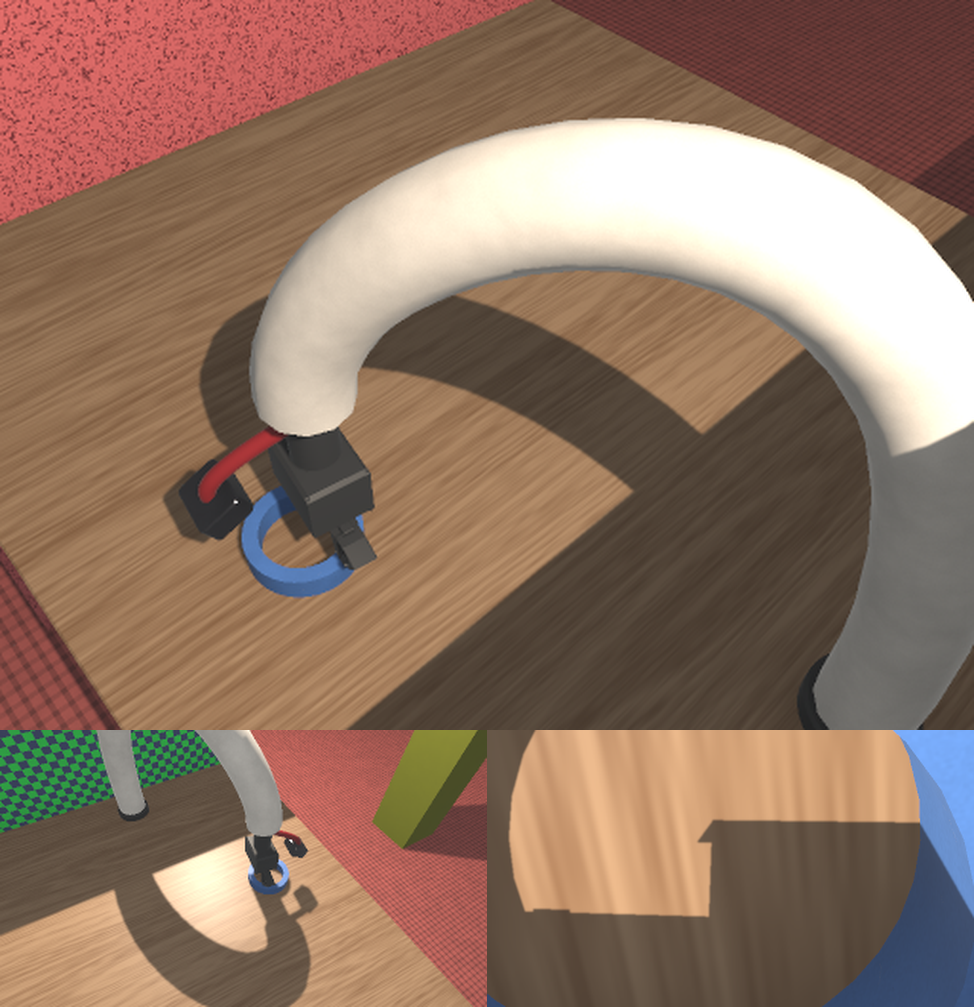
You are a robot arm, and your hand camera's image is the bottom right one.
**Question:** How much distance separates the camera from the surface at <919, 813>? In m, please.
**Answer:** 0.106 metres, roughly.

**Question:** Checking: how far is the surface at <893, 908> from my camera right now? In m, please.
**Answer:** Looks like 0.113 metres.

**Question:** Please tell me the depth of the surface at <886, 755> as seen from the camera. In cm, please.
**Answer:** Somewhere near 10.1 centimetres.

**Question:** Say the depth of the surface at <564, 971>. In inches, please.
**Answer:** The depth is 4.6 inches.

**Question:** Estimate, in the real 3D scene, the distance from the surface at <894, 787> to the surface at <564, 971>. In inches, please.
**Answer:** About 2.3 inches apart.

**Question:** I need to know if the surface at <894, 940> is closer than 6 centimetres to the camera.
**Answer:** no

